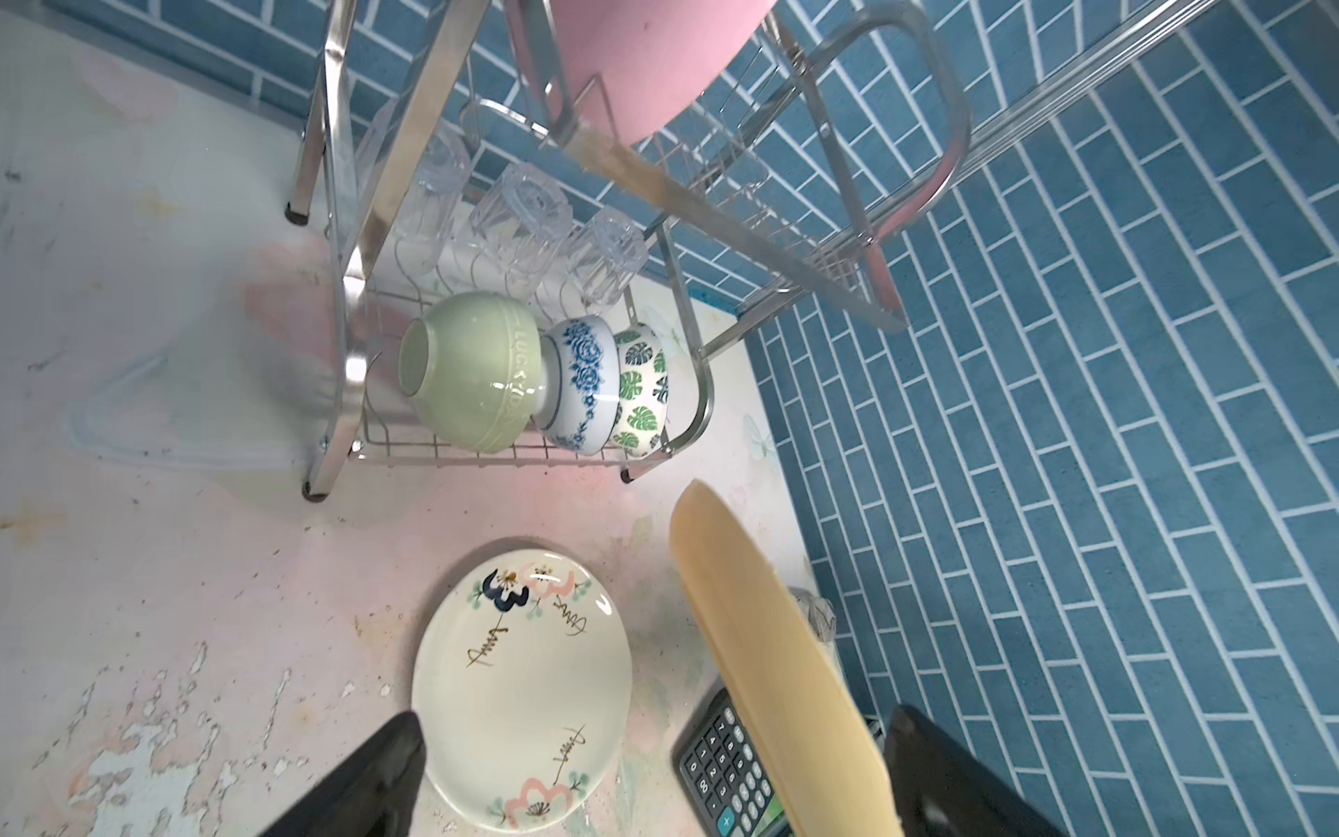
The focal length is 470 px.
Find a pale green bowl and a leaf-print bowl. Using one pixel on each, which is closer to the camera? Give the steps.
Pale green bowl: at (471, 367), depth: about 31.1 cm
Leaf-print bowl: at (644, 373), depth: about 41.9 cm
Compare the depths: 31.1 < 41.9
Answer: pale green bowl
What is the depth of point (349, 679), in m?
0.325
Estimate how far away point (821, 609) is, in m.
0.711
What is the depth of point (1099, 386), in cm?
60.0
